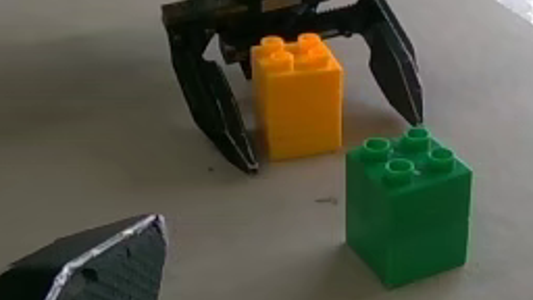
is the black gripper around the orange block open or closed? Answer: It's open, with its fingers spread to either side of the block.
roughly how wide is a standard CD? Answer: A standard CD is about 12 cm across.
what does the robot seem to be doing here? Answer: It looks like it's picking up or placing toy building blocks on a flat surface.
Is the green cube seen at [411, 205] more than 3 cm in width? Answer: yes
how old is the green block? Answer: Can't tell from the photo.
